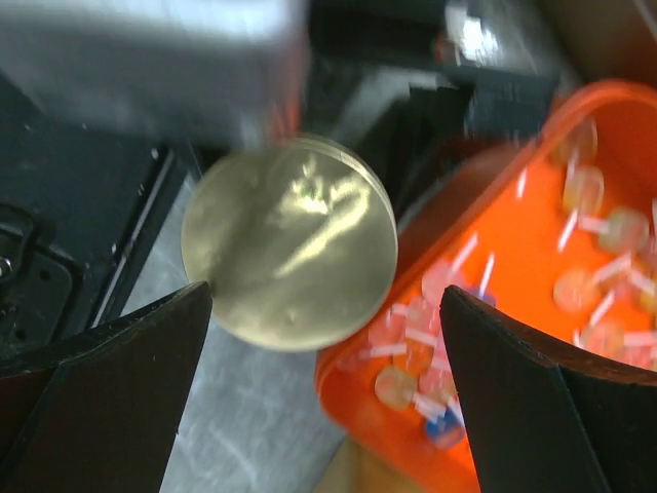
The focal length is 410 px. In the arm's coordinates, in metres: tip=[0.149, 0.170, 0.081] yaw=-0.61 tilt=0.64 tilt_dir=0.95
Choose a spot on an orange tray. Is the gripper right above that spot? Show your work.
Orange tray: at (520, 230)
Where the gripper would land: (322, 288)
Offset right in the image ~ 0.104 m
Offset up in the image ~ 0.010 m
Image right, in the arm's axes = (cos(yaw), sin(yaw)) = (cos(-0.61), sin(-0.61)) = (0.820, -0.573)
Image up, in the arm's axes = (-sin(yaw), cos(yaw)) = (0.573, 0.820)
Move = offset right * image right + offset up * image up = 0.104 * (0.820, -0.573) + 0.010 * (0.573, 0.820) = (0.091, -0.051) m
Goal = tip + move = (0.149, 0.170) + (0.091, -0.051) = (0.240, 0.119) m
Distance to move = sqrt(0.091**2 + (-0.051)**2) = 0.104 m
Lined up (within 0.02 m)? 0.104 >= 0.02, so no
